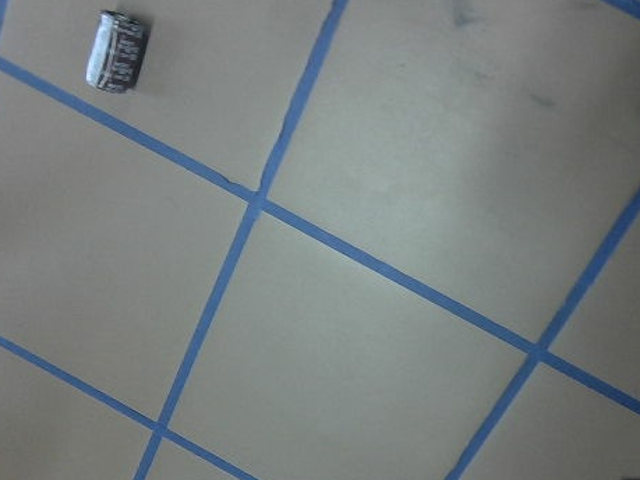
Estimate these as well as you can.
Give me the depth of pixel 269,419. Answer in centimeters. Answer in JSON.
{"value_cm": 55.6}
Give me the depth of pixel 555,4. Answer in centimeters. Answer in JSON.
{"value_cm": 40.9}
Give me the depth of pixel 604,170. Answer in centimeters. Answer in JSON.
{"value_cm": 42.8}
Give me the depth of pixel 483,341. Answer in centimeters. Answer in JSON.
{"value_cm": 48.5}
